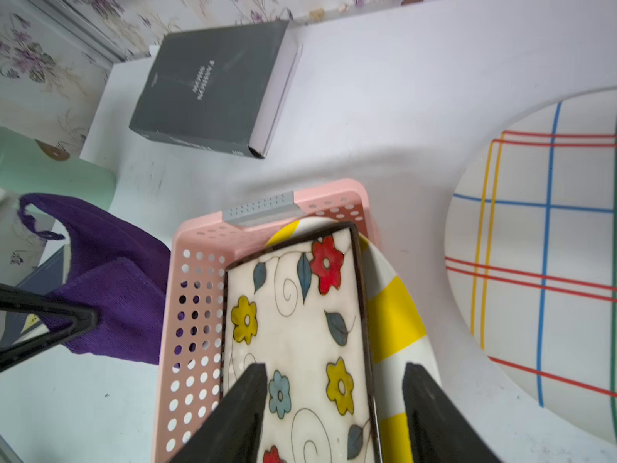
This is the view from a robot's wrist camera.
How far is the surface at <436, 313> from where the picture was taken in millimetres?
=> 231 mm.
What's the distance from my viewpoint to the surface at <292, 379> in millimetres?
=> 214 mm.
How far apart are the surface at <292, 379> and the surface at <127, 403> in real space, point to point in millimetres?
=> 306 mm.
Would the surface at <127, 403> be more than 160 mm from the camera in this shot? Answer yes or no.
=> Yes.
